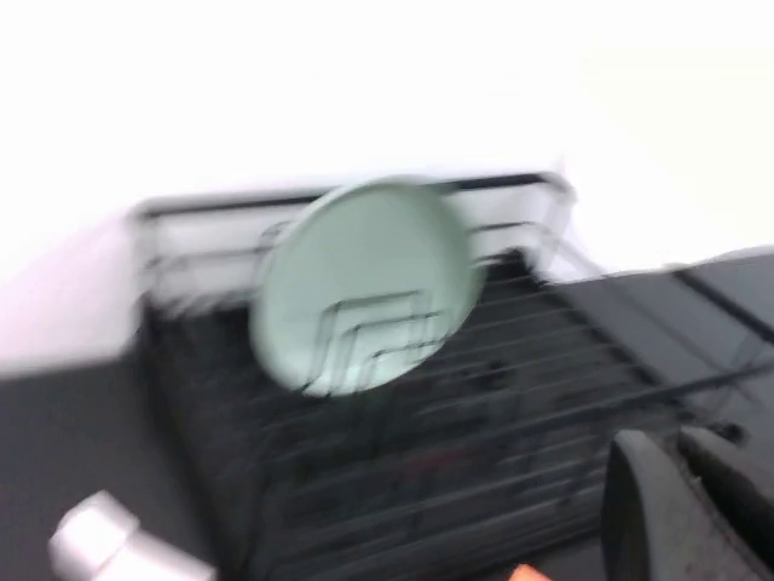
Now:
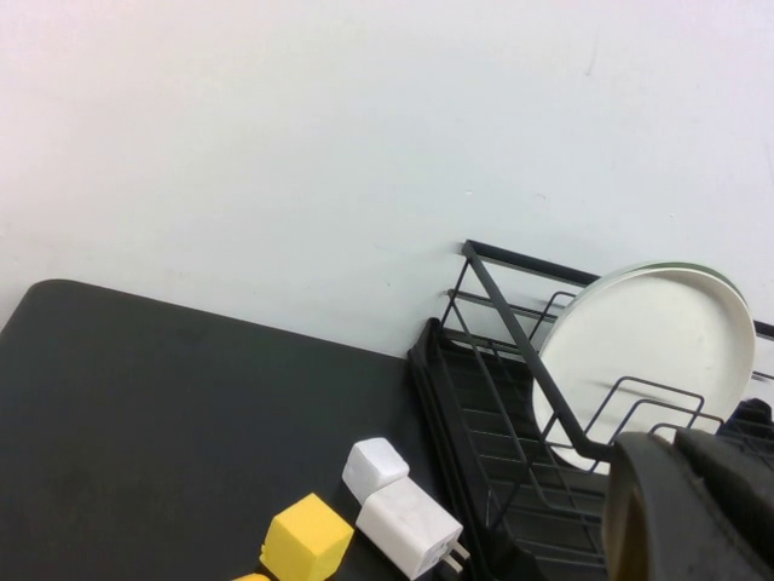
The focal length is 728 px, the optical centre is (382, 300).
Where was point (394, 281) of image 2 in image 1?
[84, 268]
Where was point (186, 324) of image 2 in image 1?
out of view
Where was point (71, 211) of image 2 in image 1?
out of view
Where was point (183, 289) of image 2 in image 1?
out of view
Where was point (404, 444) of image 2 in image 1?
[139, 475]
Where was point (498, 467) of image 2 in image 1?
[254, 460]
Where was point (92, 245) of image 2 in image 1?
out of view
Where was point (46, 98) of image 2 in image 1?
out of view
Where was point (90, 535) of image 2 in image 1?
out of view
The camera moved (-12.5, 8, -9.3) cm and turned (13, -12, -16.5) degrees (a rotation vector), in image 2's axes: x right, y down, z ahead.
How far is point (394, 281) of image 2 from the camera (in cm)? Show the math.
Match in image 1: (84, 268)
Lens distortion: small
With the camera's turn undone = (84, 268) rotated by (-13, 12, 16.5) degrees = (245, 372)
Shift in x = 245 - 394 = -149 px
Pixels from centre = 245 - 382 = -137 px
Depth = (focal length · move right - pixels from centre · move ahead) / shift = (728 · (-12.5) - (-137) · (-9.3)) / (-149) = (-9100 - 1274.1) / (-149) = -10374.1 / (-149) = 69.6 cm
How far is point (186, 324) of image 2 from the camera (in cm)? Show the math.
Match in image 1: out of view, so can't triangulate
Depth ≈ 64.2 cm
